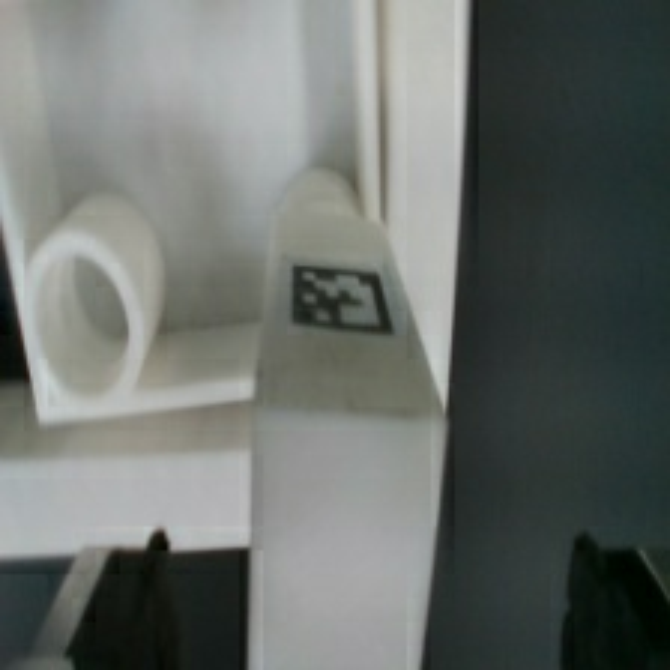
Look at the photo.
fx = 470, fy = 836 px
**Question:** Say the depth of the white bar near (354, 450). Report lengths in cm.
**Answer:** approx. 7.7 cm

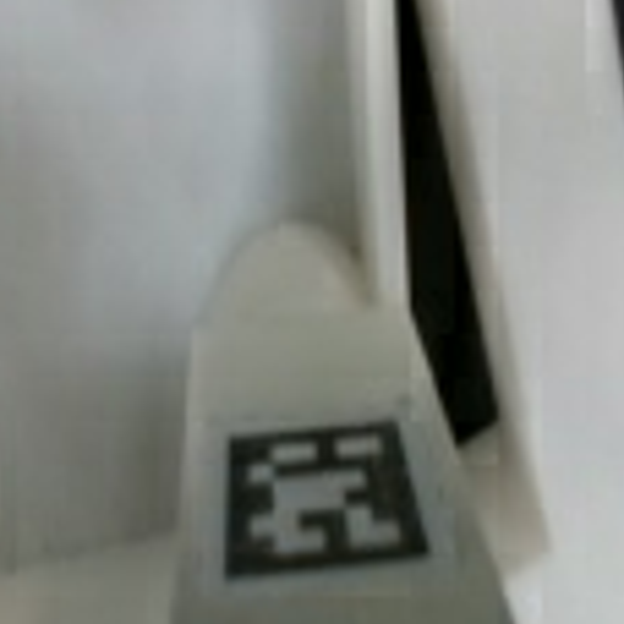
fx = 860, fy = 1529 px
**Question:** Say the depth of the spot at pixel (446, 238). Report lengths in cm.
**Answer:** approx. 15.0 cm

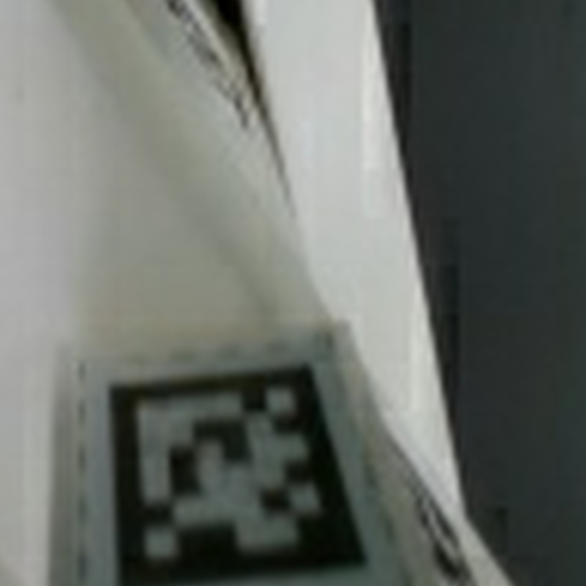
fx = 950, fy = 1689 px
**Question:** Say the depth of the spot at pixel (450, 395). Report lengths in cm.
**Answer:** approx. 22.8 cm

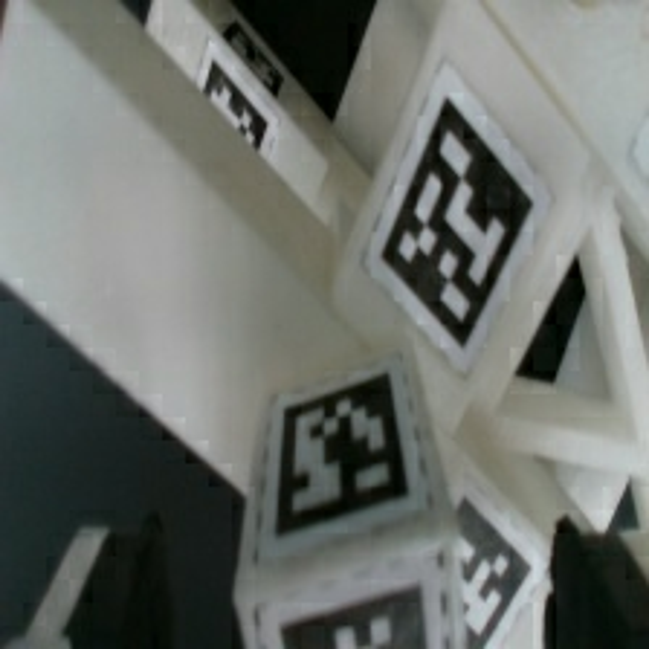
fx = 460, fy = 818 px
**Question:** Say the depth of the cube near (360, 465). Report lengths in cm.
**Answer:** approx. 6.9 cm

